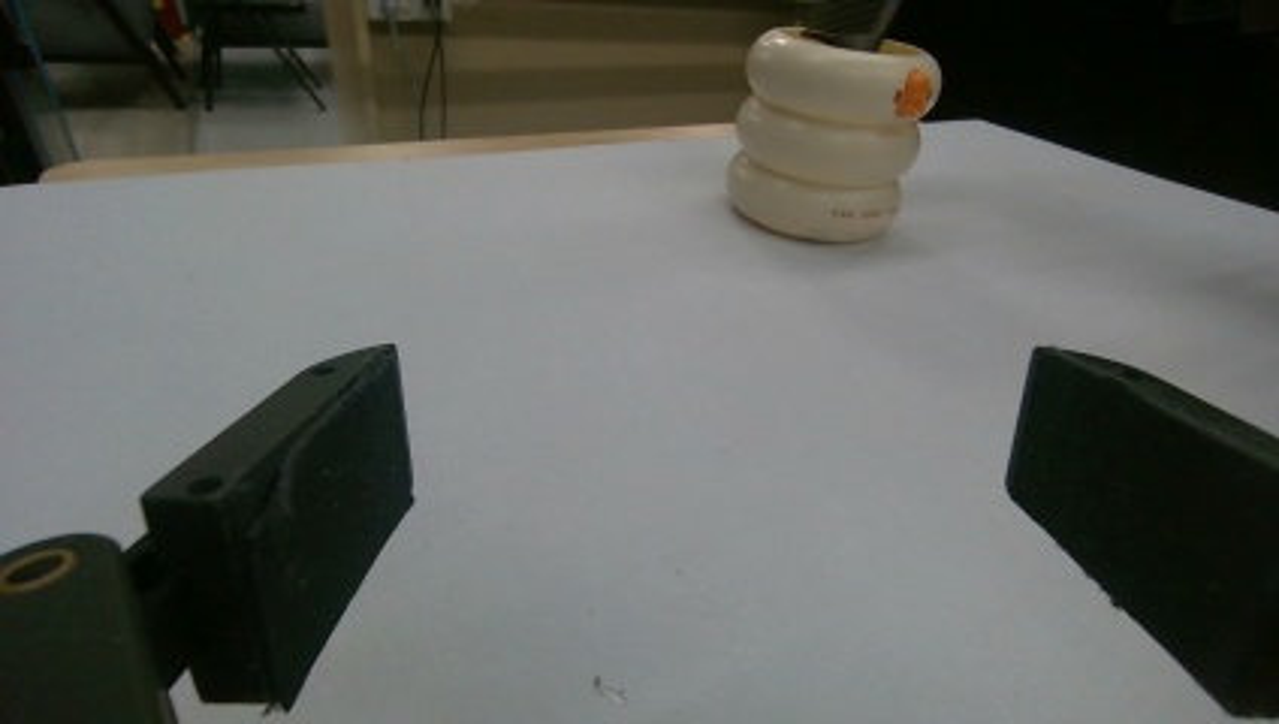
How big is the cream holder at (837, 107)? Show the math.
Actual size ≈ 9.4 cm
Opposite edges: (814, 240), (847, 53)
Size in the image = √((847 − 814)² + (240 − 53)²) = 190 px
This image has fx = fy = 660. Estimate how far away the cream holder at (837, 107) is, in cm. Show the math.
Distance = focal length × actual size ÷ size in the image = 660 × 9.4 ÷ 190 = 32.7 cm
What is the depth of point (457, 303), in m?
0.276
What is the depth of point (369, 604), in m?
0.158
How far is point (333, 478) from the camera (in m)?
0.076
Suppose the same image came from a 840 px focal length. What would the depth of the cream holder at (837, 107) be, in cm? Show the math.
Distance = focal length × actual size ÷ size in the image = 840 × 9.4 ÷ 190 = 41.6 cm
